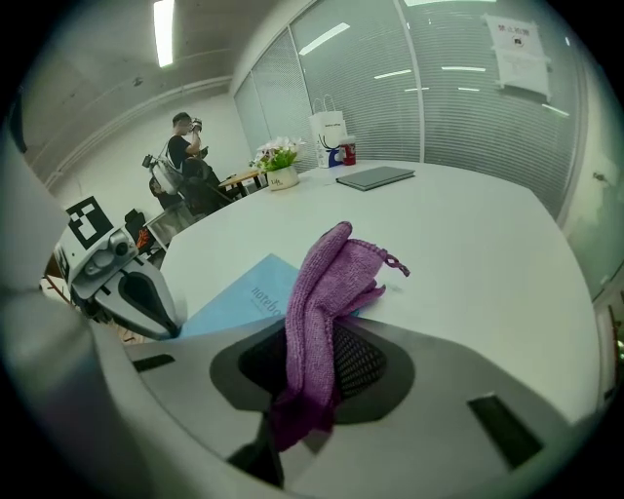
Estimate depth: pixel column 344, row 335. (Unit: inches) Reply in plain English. Seen from the camera, pixel column 344, row 335 lies at a depth of 2.9 in.
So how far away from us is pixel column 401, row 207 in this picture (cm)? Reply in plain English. From the lens, pixel column 401, row 207 is about 25.2 cm away.
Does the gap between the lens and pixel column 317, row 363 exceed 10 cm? No.
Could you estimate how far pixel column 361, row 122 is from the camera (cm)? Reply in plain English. Pixel column 361, row 122 is at a depth of 99.1 cm.
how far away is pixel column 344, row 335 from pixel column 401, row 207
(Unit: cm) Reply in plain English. From pixel column 401, row 207 to pixel column 344, row 335 it is 26.2 cm.
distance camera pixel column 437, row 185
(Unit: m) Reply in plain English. Measured from the camera, pixel column 437, row 185 is 0.304 m away.
